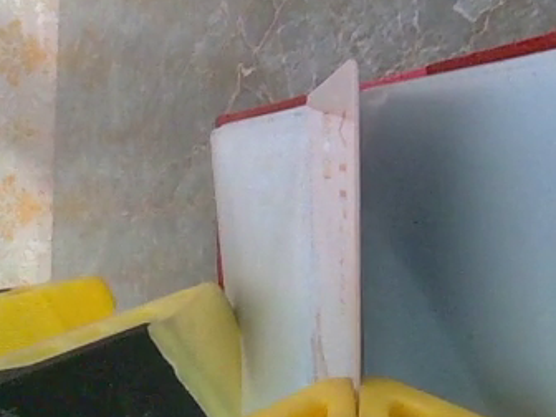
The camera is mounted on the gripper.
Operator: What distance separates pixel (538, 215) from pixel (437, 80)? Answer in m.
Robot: Going straight from pixel (538, 215) to pixel (437, 80) covers 0.029 metres.
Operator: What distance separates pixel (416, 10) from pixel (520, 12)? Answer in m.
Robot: Going straight from pixel (416, 10) to pixel (520, 12) covers 0.028 metres.
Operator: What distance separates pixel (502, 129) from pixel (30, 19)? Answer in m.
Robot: Going straight from pixel (502, 129) to pixel (30, 19) covers 0.609 metres.
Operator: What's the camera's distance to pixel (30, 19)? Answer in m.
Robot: The depth of pixel (30, 19) is 0.612 metres.
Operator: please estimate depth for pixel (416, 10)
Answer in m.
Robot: Looking through the camera, pixel (416, 10) is about 0.119 metres away.
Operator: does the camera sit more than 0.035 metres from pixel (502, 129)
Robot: yep
